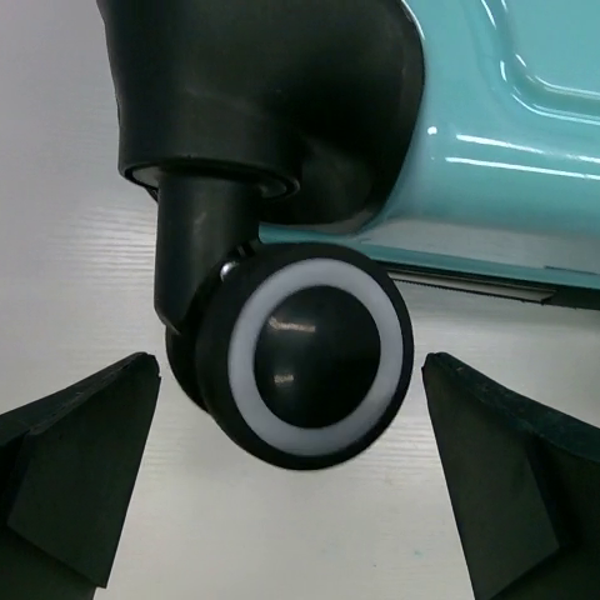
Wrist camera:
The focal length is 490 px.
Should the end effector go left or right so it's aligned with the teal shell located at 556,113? Right
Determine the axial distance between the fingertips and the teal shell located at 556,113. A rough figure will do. Around 4 centimeters
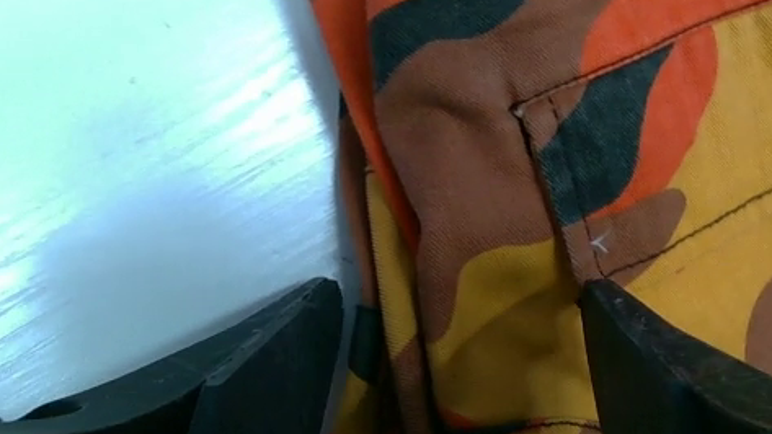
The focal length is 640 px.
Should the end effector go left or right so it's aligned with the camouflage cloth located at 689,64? Right
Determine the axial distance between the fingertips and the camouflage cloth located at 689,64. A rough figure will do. Around 4 centimeters
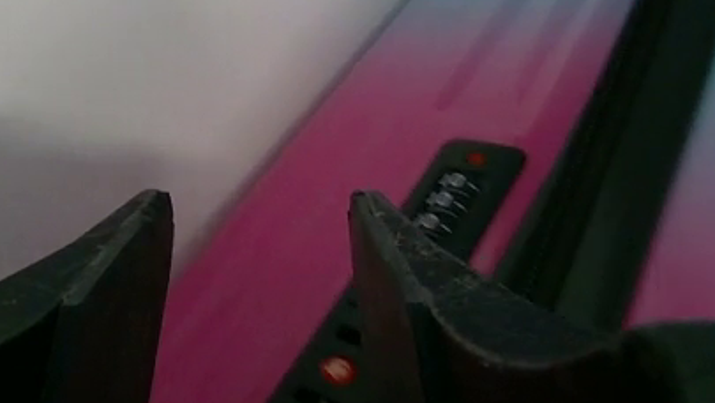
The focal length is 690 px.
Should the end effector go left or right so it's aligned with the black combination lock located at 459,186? Right
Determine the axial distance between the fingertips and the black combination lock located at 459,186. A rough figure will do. Around 2 centimeters
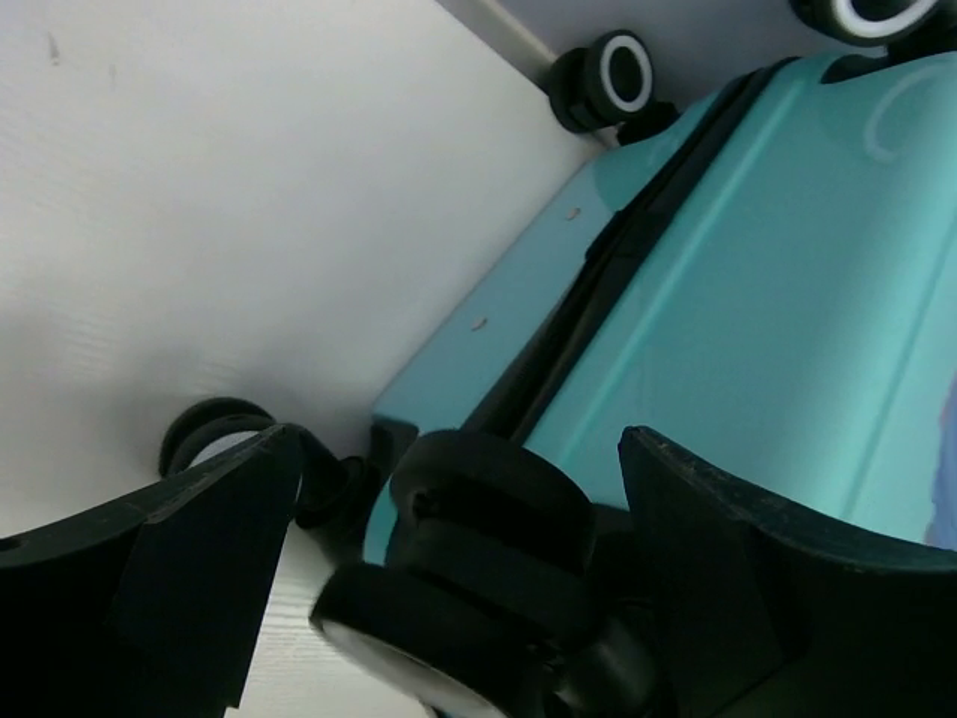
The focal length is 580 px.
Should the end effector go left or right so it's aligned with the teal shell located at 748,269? Right
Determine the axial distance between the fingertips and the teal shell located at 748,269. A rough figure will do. Around 8 centimeters
